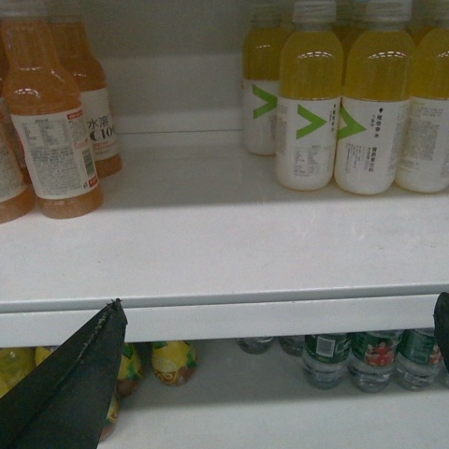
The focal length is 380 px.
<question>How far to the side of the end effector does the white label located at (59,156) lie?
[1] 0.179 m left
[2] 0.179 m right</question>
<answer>[1] 0.179 m left</answer>
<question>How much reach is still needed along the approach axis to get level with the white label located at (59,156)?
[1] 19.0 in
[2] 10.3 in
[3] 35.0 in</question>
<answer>[2] 10.3 in</answer>
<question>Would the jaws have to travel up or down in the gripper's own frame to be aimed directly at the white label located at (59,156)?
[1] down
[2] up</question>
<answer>[1] down</answer>
